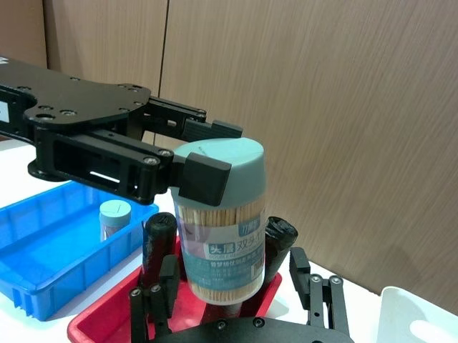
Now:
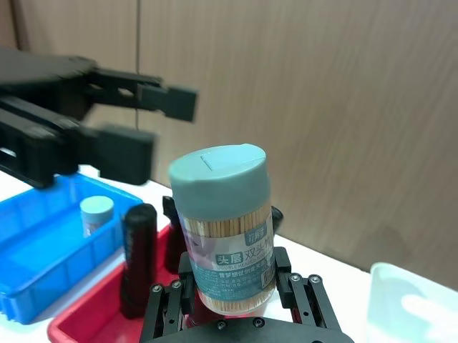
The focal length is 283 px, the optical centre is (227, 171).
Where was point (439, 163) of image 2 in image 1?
[454, 191]
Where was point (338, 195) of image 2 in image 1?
[350, 215]
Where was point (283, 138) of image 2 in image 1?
[298, 155]
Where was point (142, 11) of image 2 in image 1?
[169, 25]
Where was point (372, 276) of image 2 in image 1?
[382, 299]
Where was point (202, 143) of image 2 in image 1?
hidden
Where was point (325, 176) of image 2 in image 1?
[339, 195]
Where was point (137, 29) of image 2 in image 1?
[164, 41]
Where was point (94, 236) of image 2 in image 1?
[112, 240]
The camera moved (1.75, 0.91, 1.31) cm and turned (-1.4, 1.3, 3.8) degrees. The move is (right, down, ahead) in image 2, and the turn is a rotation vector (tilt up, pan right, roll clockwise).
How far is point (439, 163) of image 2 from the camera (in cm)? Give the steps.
In image 1: (454, 191)
Lens distortion: small
Corrected for the turn = (454, 191) rotated by (1.4, -1.3, -3.8) degrees = (444, 169)
Parallax in y = 169 − 163 = 6 px, too small to triangulate
Depth ≈ 42.3 cm
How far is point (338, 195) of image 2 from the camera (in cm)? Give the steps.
In image 1: (350, 215)
Lens distortion: small
Corrected for the turn = (350, 215) rotated by (1.4, -1.3, -3.8) degrees = (344, 200)
Parallax in x = 344 − 338 = 6 px, too small to triangulate
Depth ≈ 51.3 cm
